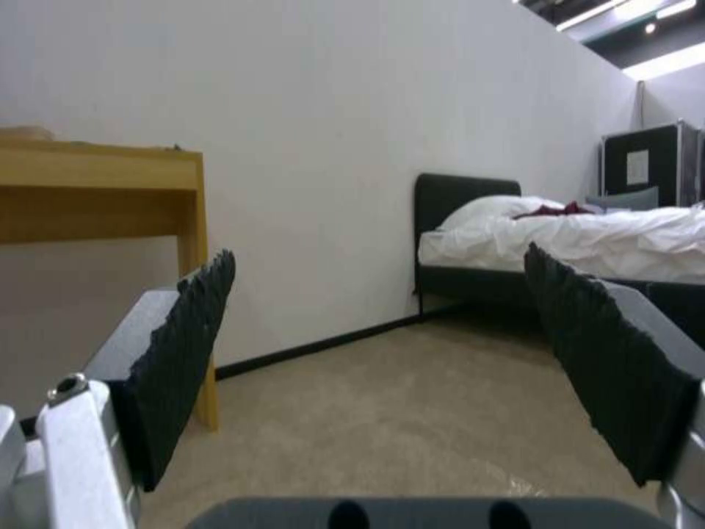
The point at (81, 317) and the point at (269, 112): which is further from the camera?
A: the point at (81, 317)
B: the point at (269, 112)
B
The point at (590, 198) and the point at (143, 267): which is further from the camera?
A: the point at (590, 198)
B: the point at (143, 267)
A
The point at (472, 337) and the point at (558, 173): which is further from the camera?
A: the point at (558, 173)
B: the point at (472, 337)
A
